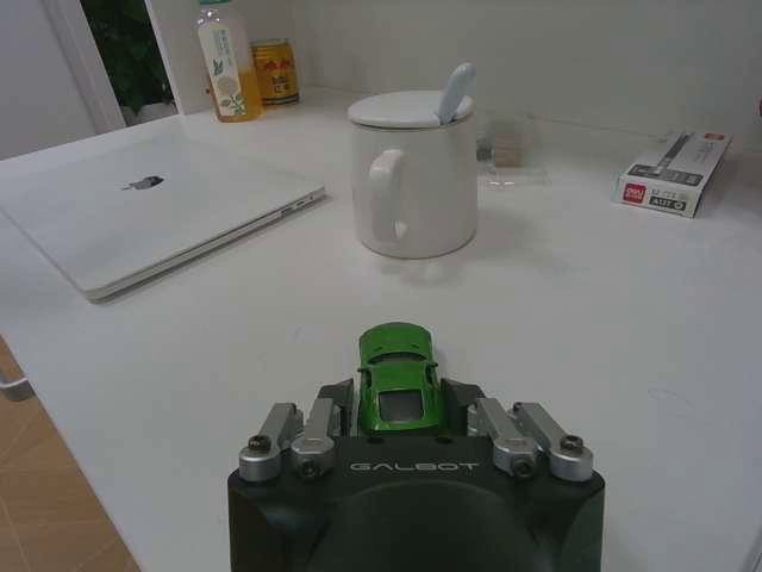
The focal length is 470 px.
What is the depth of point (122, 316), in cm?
30.2
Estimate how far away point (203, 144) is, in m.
0.56
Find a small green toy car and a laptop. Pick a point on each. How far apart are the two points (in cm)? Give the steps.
Small green toy car: pixel (395, 373), depth: about 20.8 cm
Laptop: pixel (156, 209), depth: about 40.7 cm
Offset across the image: about 22.9 cm
Depth offset = 40.7 - 20.8 = 19.9 cm
Distance = sqrt(offset across the image^2 + depth offset^2) = sqrt(22.9^2 + 19.9^2) = 30.3 cm
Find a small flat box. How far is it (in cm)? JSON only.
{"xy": [675, 173], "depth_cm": 36.3}
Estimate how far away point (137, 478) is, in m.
0.20
